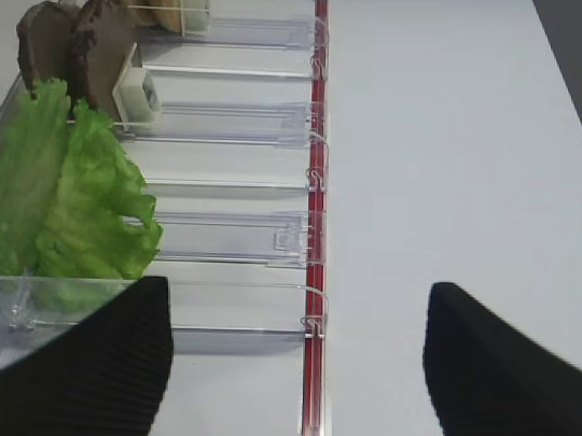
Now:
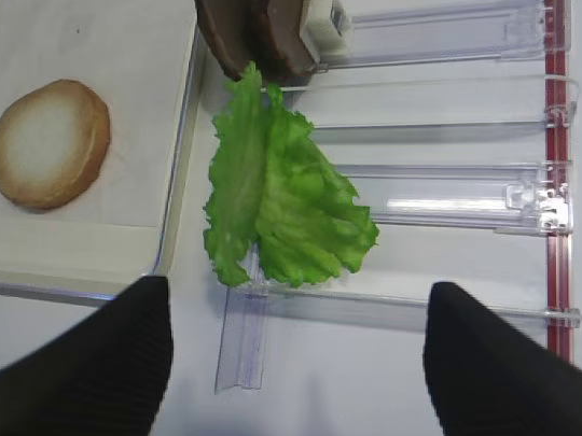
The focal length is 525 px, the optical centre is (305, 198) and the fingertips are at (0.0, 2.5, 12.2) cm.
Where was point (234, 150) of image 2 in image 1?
[27, 149]
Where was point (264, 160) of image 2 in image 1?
[58, 173]
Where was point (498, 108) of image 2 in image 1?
[274, 177]
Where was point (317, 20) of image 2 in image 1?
[130, 86]
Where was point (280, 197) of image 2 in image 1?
[69, 199]
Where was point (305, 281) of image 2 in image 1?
[79, 309]
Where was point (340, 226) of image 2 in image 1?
[125, 224]
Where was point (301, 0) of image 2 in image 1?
[118, 69]
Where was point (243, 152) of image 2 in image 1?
[36, 155]
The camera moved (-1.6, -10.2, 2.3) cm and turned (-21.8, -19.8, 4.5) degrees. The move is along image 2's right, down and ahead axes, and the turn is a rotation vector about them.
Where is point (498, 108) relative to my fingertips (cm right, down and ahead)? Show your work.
Match in image 1: (274, 177)
Lens distortion: small
Corrected for the turn = (274, 177) rotated by (21.8, 19.8, -4.5) degrees = (457, -49)
Shift in y = -49 - 108 = -157 px
Pixels from centre = -49 - 198 = -247 px
Depth = (focal length · move down - pixels from centre · move ahead) / shift = (525 · (-10.2) - (-247) · 2.3) / (-157) = (-5355 - (-568.1)) / (-157) = -4786.9 / (-157) = 30.5 cm
Right of the camera = (x - centre x) · depth / focal length = (498 - 305) · 30.5 / 525 = 11.2 cm
Down from the camera = (y - centre y) · depth / focal length = (108 - 198) · 30.5 / 525 = -5.2 cm
Offset = (right, down, depth) - fingertips = (11.2, -5.2, 30.5) - (0.0, 2.5, 12.2) = (11.2, -7.7, 18.3) cm
Between the fingers? no
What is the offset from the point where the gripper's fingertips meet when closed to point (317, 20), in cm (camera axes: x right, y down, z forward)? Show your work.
Match in image 1: (130, 86)
Lens distortion: small
Corrected for the turn = (130, 86) rotated by (21.8, 19.8, -4.5) degrees = (289, -131)
Shift in y = -131 - 20 = -151 px
Pixels from centre = -131 - 198 = -329 px
Depth = (focal length · move down - pixels from centre · move ahead) / shift = (525 · (-10.2) - (-329) · 2.3) / (-151) = (-5355 - (-756.7)) / (-151) = -4598.3 / (-151) = 30.5 cm
Right of the camera = (x - centre x) · depth / focal length = (317 - 305) · 30.5 / 525 = 0.7 cm
Down from the camera = (y - centre y) · depth / focal length = (20 - 198) · 30.5 / 525 = -10.3 cm
Offset = (right, down, depth) - fingertips = (0.7, -10.3, 30.5) - (0.0, 2.5, 12.2) = (0.7, -12.8, 18.3) cm
Between the fingers? no
